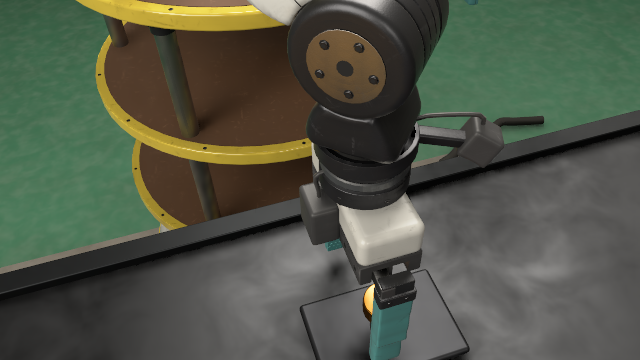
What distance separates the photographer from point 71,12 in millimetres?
2458

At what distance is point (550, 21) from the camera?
7.508ft

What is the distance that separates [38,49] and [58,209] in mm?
937

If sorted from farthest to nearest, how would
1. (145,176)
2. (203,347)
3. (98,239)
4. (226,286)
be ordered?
(98,239)
(145,176)
(226,286)
(203,347)

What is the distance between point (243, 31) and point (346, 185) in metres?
0.745

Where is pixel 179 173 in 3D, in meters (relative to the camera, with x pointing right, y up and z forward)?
(-0.280, 0.013, 1.107)

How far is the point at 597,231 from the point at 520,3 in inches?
81.82

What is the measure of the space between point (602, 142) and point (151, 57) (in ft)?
2.399

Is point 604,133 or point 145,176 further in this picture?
point 145,176

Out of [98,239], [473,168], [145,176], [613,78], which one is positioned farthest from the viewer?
[613,78]

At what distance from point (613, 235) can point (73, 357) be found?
1.746 ft

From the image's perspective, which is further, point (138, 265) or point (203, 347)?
point (138, 265)

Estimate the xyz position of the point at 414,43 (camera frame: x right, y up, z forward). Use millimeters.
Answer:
(46, 67, 273)

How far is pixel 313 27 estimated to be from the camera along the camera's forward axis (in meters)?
0.279

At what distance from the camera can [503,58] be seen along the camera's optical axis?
2.119m

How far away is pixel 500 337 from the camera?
494 mm

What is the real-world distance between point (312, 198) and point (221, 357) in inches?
7.47

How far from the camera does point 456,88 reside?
200.1 cm

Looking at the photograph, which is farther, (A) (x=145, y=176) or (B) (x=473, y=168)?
(A) (x=145, y=176)

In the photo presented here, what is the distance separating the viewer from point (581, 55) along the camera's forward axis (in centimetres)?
211.7

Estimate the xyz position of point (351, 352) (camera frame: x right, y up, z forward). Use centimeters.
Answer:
(2.7, -14.9, 48.0)

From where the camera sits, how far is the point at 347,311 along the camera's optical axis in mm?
507

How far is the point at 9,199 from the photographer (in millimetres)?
1692
